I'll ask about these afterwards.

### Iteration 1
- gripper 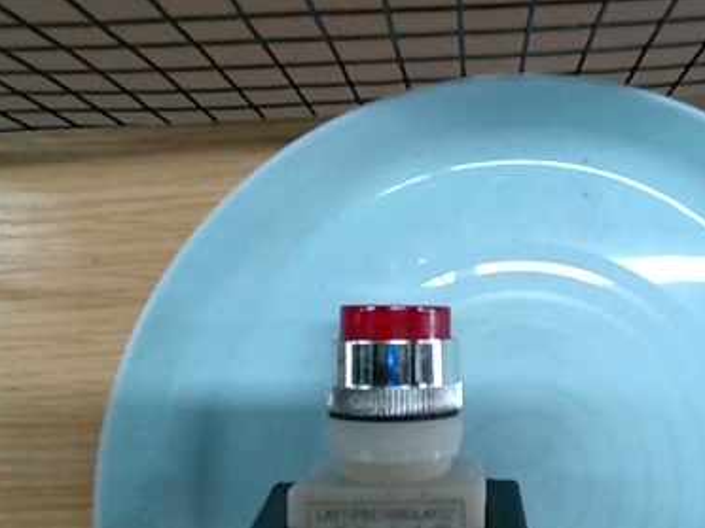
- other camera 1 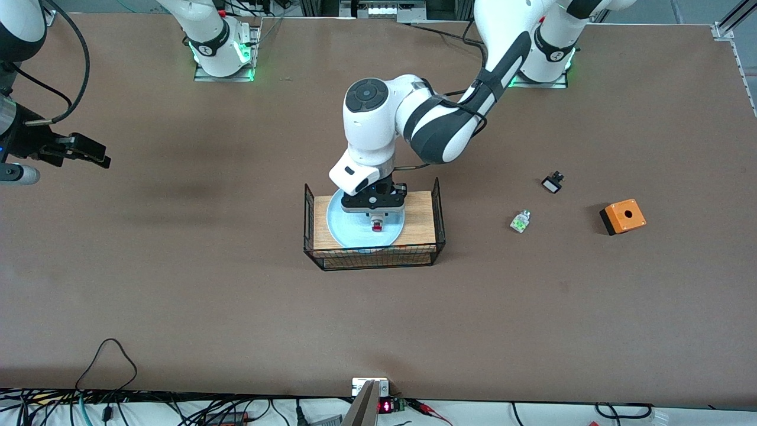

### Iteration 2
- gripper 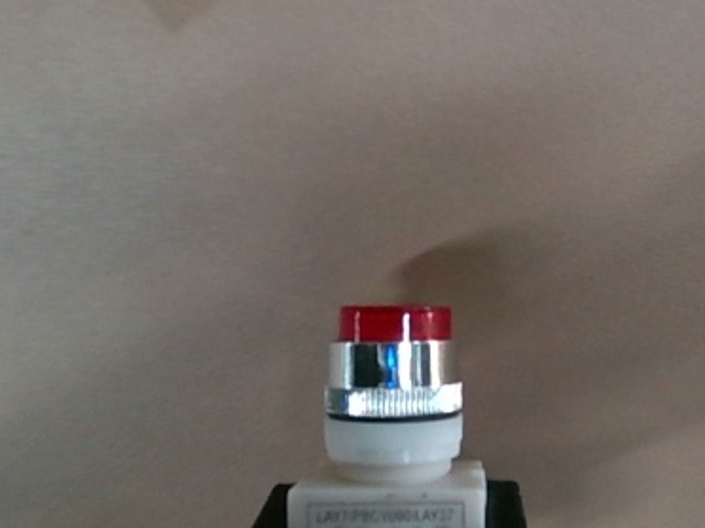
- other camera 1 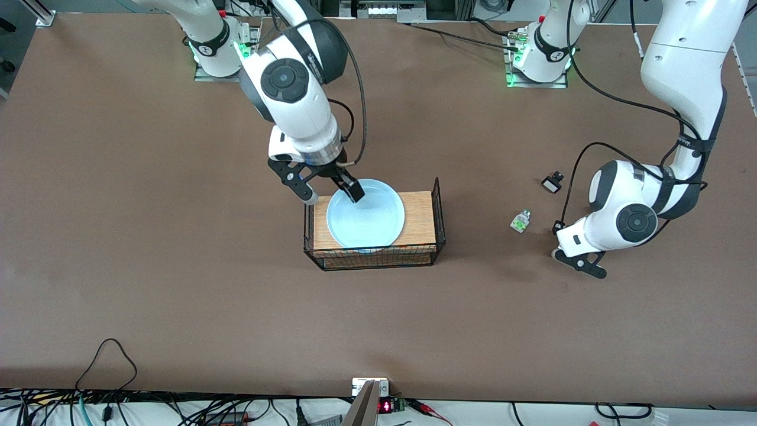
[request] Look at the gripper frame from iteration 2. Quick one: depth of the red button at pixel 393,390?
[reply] ~13.9 centimeters

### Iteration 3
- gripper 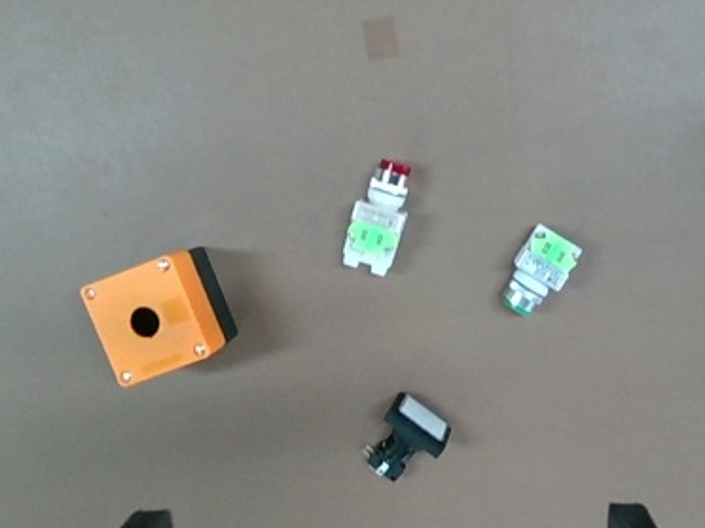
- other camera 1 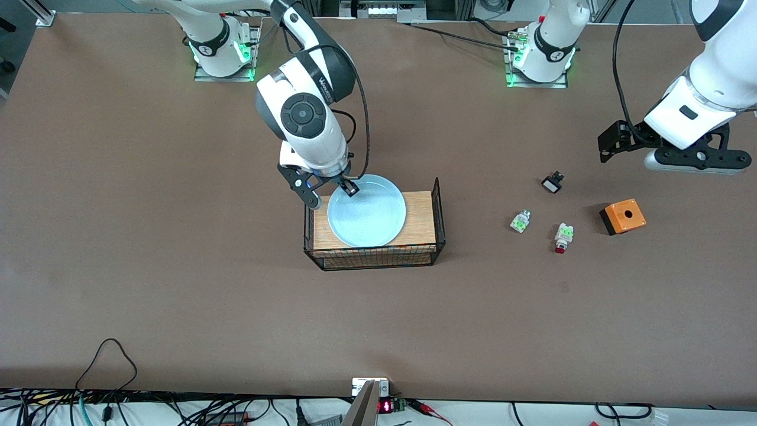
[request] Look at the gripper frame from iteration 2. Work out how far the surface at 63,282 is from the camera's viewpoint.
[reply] ~17.8 centimeters
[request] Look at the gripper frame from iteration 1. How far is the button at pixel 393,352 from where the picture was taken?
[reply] ~14.2 centimeters
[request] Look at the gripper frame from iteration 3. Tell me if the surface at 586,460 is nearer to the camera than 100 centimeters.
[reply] yep
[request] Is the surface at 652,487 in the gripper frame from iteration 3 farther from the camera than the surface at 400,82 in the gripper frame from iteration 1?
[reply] yep
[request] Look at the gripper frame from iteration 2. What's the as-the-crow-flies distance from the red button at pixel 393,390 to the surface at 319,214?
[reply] ~4.6 centimeters
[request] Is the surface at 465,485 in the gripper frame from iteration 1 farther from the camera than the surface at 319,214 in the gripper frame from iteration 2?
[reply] nope
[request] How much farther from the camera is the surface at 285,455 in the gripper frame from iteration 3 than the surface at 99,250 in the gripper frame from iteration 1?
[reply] 39.1 centimeters
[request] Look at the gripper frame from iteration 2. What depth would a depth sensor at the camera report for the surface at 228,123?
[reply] ~16.0 centimeters
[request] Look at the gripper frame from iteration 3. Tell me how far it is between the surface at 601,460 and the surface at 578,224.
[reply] ~18.8 centimeters
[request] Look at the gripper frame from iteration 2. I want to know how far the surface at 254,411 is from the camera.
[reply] ~18.3 centimeters
